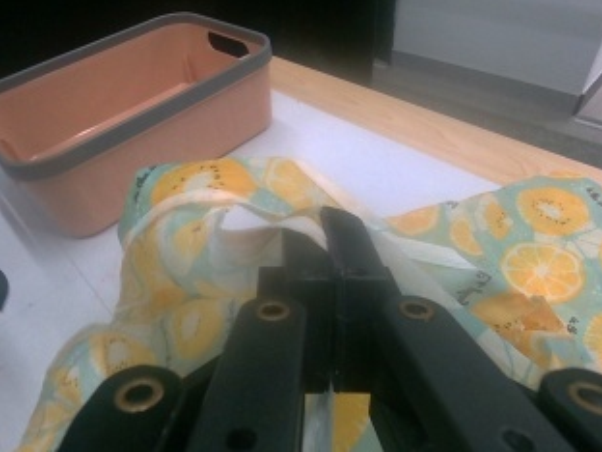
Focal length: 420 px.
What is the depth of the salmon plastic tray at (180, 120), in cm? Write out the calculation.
Physical size ≈ 24.0 cm
Opposite edges: (6, 173), (266, 67)
Size in pixels = √((266 - 6)² + (173 - 67)²) = 281 px
Depth = focal length × physical size / size in pixels = 420 × 24.0 / 281 = 35.9 cm
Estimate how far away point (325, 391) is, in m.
0.081
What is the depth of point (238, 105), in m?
0.402
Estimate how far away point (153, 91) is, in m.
0.527
